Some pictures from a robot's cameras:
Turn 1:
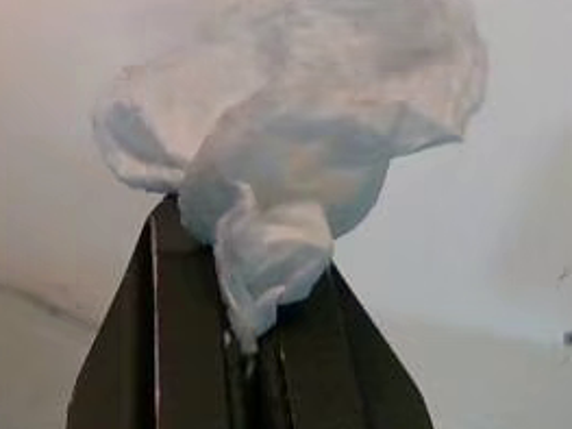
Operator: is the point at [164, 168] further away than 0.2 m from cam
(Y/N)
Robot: N
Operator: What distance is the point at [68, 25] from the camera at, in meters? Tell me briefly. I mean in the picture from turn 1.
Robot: Roughly 0.900 m from the viewpoint.
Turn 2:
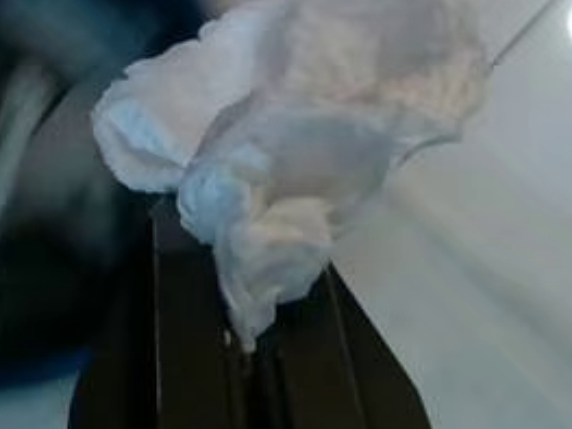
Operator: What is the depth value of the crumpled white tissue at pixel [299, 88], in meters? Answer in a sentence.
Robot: The depth is 0.086 m.
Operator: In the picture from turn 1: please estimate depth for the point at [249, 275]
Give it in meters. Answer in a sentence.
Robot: The camera is 0.081 m from the point at [249, 275].
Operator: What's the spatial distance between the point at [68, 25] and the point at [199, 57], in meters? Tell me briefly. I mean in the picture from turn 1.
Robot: About 0.850 m, straight-line.
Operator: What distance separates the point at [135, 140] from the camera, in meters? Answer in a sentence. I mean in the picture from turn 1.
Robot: It's roughly 0.096 m from the lens.
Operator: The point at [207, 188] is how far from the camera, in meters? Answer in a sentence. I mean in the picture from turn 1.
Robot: I'd say 0.086 m.
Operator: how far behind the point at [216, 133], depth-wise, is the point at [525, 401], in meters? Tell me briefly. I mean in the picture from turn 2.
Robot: Around 0.656 m deeper.
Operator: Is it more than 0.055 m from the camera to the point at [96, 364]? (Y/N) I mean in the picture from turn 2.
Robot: Y
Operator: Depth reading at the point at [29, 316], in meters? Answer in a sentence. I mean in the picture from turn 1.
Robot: It's about 0.790 m away.
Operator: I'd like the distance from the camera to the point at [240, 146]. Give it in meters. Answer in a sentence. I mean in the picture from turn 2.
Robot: The depth is 0.084 m.
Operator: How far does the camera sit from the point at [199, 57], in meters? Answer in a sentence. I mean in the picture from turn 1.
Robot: It's about 0.099 m away.
